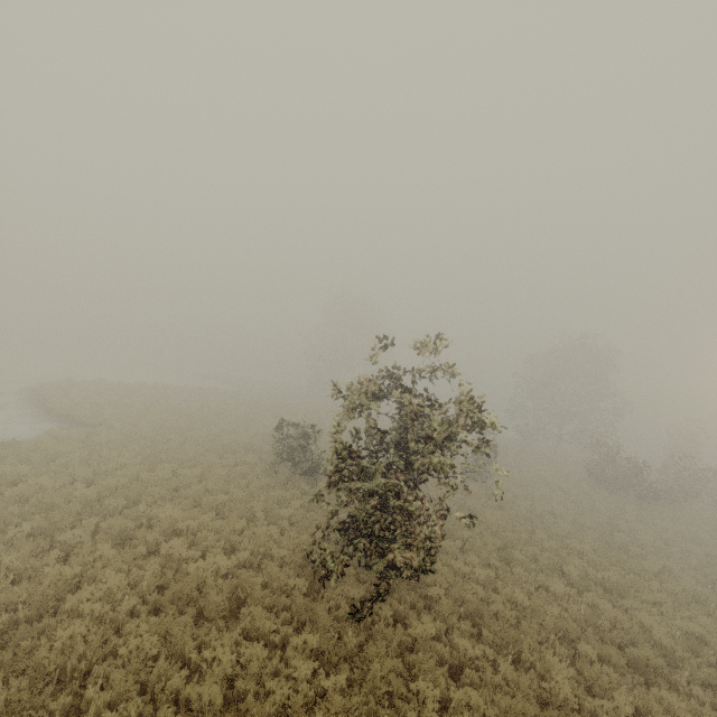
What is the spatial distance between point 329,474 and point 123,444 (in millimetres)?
13802

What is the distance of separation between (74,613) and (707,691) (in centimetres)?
1384

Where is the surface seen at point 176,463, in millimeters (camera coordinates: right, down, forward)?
(-8117, 4670, 15984)

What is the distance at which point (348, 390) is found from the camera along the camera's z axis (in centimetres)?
836

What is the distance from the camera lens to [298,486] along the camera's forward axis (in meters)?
16.0

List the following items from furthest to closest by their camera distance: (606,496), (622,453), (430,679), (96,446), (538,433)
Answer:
(622,453) > (538,433) > (606,496) > (96,446) > (430,679)

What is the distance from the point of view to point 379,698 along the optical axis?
6.50m

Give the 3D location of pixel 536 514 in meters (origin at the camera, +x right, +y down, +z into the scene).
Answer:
(9.81, 8.64, 19.81)

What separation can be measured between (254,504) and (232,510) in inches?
33.4

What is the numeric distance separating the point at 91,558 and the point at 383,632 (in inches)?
280

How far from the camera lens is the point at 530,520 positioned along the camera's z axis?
1750 cm

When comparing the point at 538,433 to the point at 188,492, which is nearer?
the point at 188,492

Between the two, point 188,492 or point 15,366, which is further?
point 15,366

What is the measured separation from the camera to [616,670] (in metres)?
8.47

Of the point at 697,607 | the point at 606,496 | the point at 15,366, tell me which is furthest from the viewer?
the point at 15,366

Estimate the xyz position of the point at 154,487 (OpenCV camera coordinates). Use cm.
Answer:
(-749, 474, 1314)

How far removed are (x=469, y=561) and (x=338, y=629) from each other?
20.7 feet

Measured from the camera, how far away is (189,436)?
2020 centimetres

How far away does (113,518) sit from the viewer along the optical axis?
420 inches

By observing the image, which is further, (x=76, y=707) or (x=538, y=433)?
(x=538, y=433)

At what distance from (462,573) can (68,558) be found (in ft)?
35.5

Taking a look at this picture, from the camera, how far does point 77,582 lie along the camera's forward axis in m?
8.30
